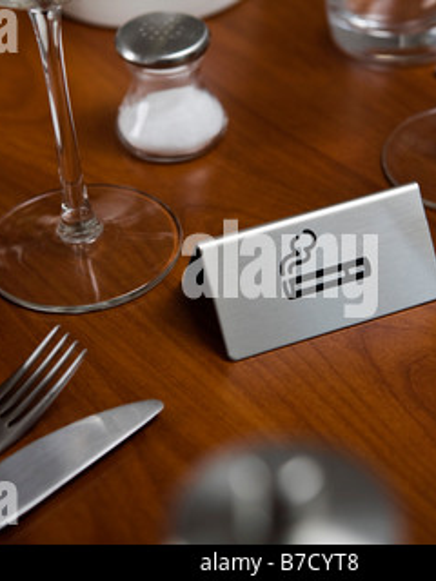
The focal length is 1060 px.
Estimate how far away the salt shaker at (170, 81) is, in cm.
57.5
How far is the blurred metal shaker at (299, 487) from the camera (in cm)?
39.7
